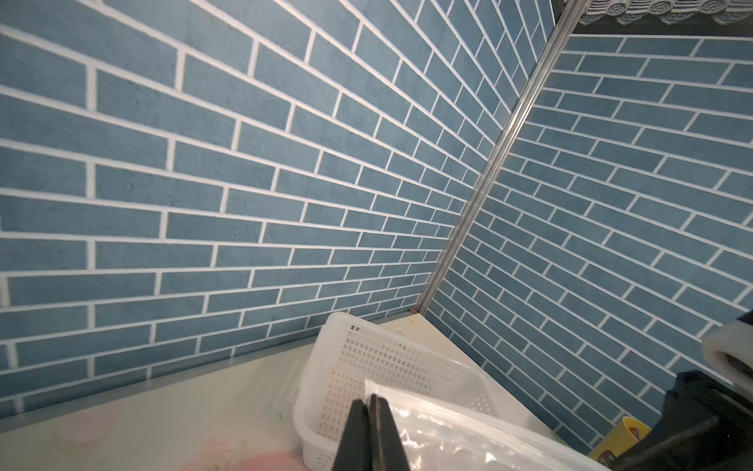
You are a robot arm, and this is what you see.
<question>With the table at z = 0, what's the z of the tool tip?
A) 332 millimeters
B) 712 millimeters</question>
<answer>A</answer>
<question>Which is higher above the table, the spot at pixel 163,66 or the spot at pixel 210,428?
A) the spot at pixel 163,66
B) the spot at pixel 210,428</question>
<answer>A</answer>
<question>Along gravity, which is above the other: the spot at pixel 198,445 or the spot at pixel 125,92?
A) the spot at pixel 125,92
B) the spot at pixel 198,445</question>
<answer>A</answer>
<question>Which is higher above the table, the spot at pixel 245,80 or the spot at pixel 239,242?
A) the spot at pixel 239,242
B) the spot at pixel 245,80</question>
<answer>B</answer>
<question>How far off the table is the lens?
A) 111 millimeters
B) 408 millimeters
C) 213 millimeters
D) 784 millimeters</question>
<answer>B</answer>
